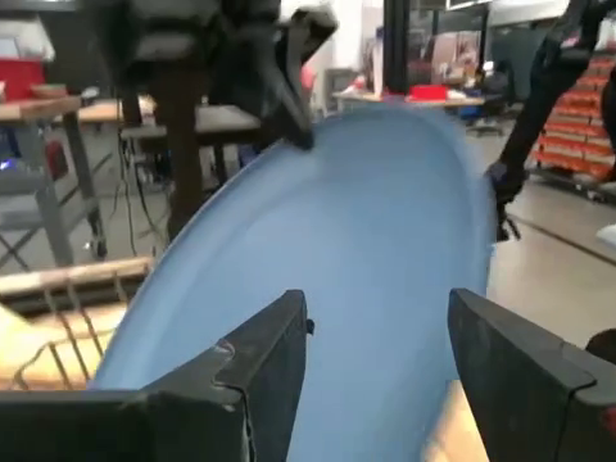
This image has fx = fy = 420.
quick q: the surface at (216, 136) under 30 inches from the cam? No
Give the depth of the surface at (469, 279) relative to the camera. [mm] 138 millimetres
